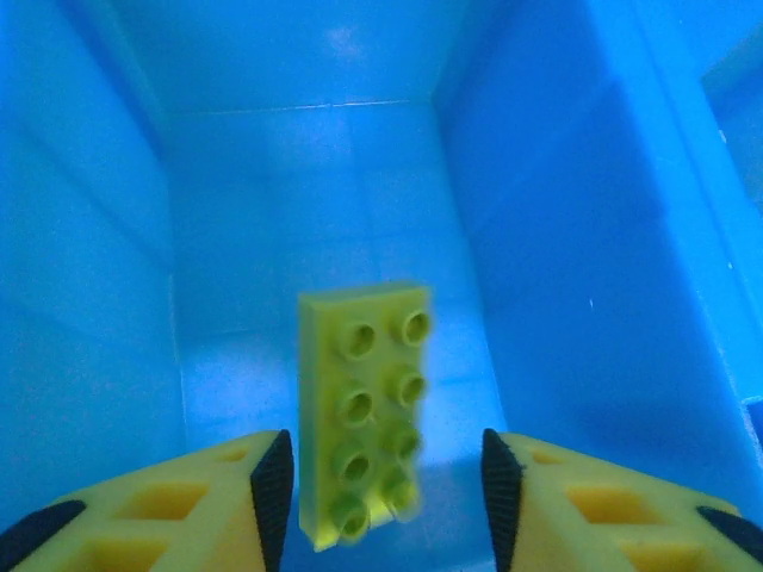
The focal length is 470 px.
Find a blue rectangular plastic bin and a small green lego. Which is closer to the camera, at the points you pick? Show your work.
Blue rectangular plastic bin: at (550, 161), depth ≈ 14.1 cm
Small green lego: at (361, 334), depth ≈ 10.6 cm
Compare the depths: 10.6 < 14.1
Closer to the camera: small green lego
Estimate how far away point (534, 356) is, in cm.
16.4
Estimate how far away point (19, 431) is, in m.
0.081
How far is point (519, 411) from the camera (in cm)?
17.8
